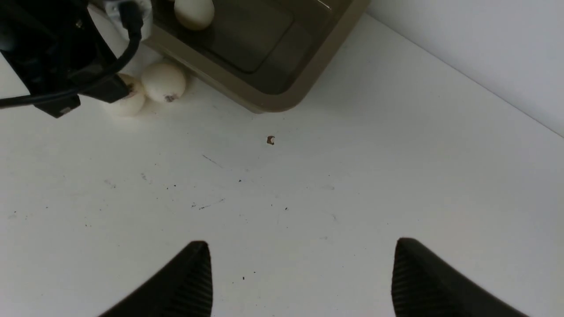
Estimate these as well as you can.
Of the pair the small brown crumb at (271, 140) and pixel (428, 292), the one farther out is the small brown crumb at (271, 140).
From the lens, pixel (35, 259) is about 341 millimeters away.
Pixel (456, 95) has a depth from the camera of 476 millimeters.
Between pixel (139, 209) and pixel (252, 77), the more distant from the lens is pixel (252, 77).
From the viewpoint of this photo, pixel (254, 38) is 449 millimeters away.
The distance separating the small brown crumb at (271, 140) and pixel (428, 292) is roughly 332 millimeters.
Looking through the camera, pixel (498, 257) is about 421 millimeters away.
